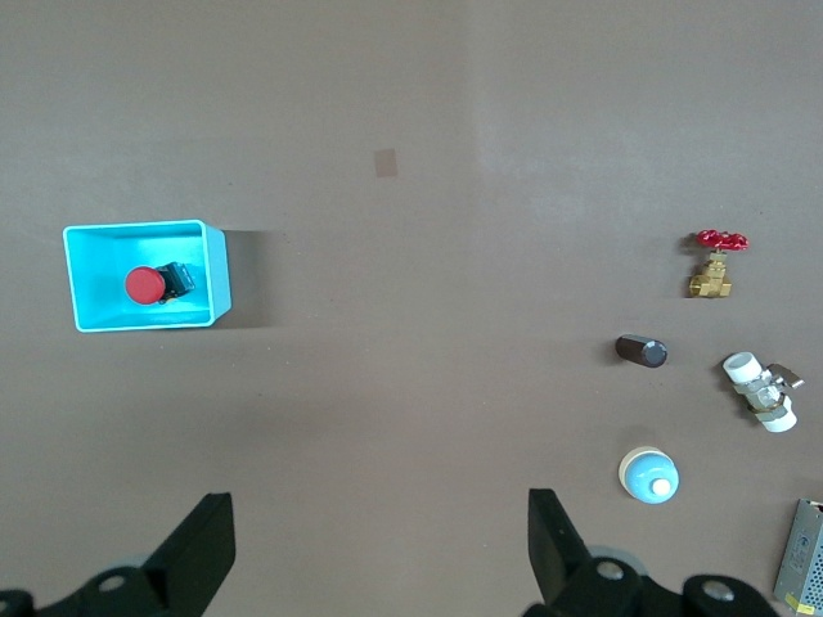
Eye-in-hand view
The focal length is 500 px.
Projected onto the approach axis, the distance from the fingertips to the red button comes to 34.0 cm.
Relative to the end effector, the red button falls on the left.
